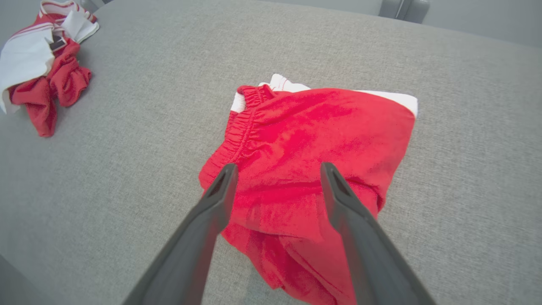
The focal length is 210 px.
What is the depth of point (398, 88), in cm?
22.6
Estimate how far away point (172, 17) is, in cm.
33.6
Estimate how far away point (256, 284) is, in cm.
18.0
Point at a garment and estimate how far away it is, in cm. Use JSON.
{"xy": [294, 130], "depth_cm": 17.5}
